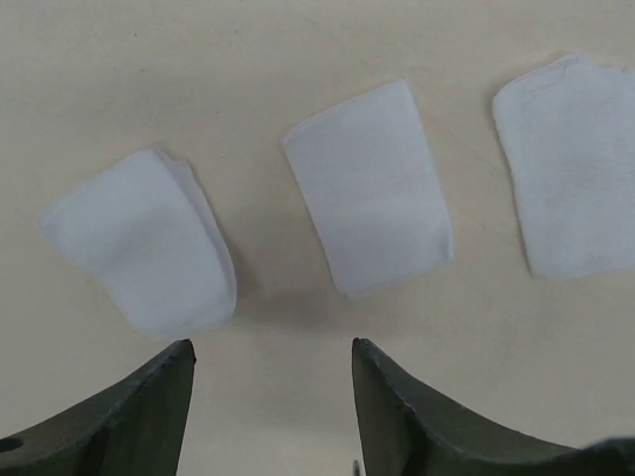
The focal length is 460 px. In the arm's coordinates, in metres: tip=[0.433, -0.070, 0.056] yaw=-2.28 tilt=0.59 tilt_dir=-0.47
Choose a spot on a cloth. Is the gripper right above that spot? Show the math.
Cloth: at (588, 160)
Going straight down, the gripper lands at: (291, 305)
Gap right in the image ≈ 0.101 m
Gap up in the image ≈ 0.059 m
Image right, in the arm's axes = (cos(yaw), sin(yaw)) = (cos(-2.28), sin(-2.28)) = (-0.651, -0.759)
Image up, in the arm's axes = (-sin(yaw), cos(yaw)) = (0.759, -0.651)
Move = gap right × image right + gap up × image up = 0.101 × (-0.651, -0.759) + 0.059 × (0.759, -0.651) = (-0.021, -0.115) m
Goal = tip + move = (0.433, -0.070) + (-0.021, -0.115) = (0.412, -0.185) m
Distance to move = √((-0.021)² + (-0.115)²) = 0.117 m
Lined up (within 0.02 m)? 0.117 ≥ 0.02, so no
